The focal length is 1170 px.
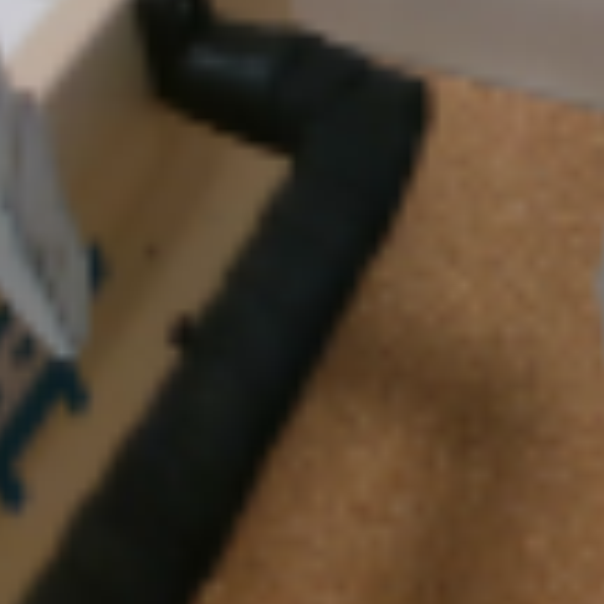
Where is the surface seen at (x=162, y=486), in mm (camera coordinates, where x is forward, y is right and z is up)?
(238, -28, -37)

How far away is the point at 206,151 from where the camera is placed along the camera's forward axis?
371mm

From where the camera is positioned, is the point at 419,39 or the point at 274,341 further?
the point at 419,39

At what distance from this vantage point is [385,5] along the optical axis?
0.514 metres

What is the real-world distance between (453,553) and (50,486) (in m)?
0.135

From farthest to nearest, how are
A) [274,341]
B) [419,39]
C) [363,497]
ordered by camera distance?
[419,39], [363,497], [274,341]

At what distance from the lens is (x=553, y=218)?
0.467m

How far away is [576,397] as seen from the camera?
1.380 ft

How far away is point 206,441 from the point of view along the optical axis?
24.4 centimetres

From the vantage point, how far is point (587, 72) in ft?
1.630

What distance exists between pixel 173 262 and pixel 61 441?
0.067 meters

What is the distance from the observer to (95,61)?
0.971 feet

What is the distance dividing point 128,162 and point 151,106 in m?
0.017

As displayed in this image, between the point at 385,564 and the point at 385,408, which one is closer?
the point at 385,564

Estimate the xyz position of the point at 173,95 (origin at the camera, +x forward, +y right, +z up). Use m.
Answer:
(0.319, -0.034, 0.056)

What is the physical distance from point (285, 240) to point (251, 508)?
0.162 metres

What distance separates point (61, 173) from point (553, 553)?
20.5 centimetres

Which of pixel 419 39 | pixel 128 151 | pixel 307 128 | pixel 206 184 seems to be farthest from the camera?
pixel 419 39

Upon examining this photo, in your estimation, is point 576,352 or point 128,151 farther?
point 576,352

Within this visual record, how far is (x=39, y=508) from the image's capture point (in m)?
0.344

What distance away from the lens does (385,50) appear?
0.525 metres

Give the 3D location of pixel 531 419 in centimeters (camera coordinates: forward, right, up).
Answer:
(41.7, 8.2, -4.2)

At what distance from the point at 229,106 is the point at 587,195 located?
0.692 feet
